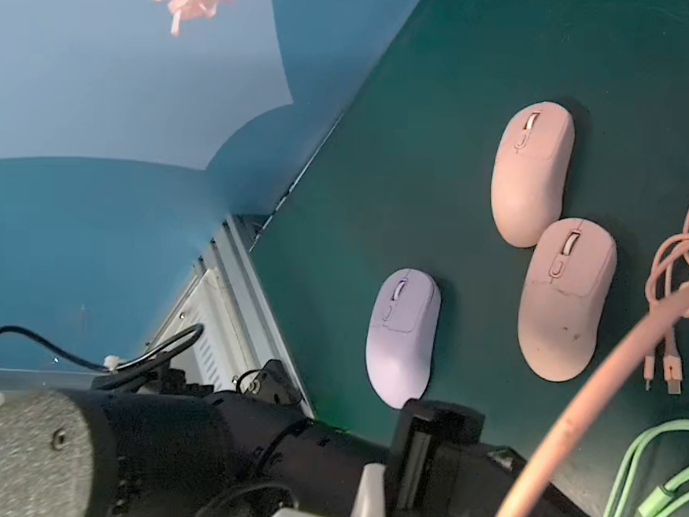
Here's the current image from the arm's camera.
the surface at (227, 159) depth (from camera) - 695 millimeters
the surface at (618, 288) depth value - 343 millimeters
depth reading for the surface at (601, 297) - 338 millimeters
